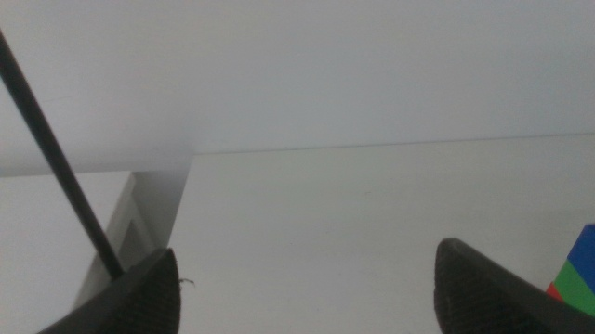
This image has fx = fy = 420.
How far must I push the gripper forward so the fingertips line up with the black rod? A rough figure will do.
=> Roughly 12 inches ahead of the tips.
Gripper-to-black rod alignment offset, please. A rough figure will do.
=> The offset is 11 inches left and 0 inches up.
